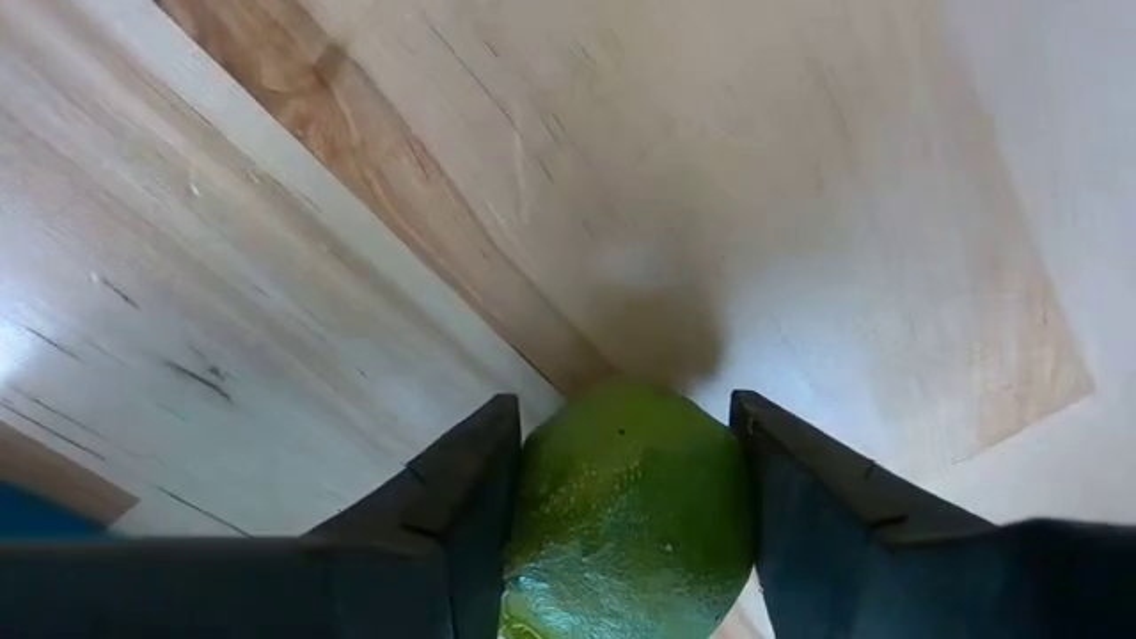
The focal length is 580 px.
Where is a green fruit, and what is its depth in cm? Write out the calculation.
Position in the image: (629, 552)
Opposite edges: (517, 510), (748, 510)
Size in the image = 748 - 517 = 231 px
True size ≈ 3.6 cm
Depth = focal length × true size / size in the image = 580 × 3.6 / 231 = 9.0 cm
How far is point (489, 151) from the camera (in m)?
0.093
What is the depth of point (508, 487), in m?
0.089
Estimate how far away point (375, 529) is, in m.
0.058
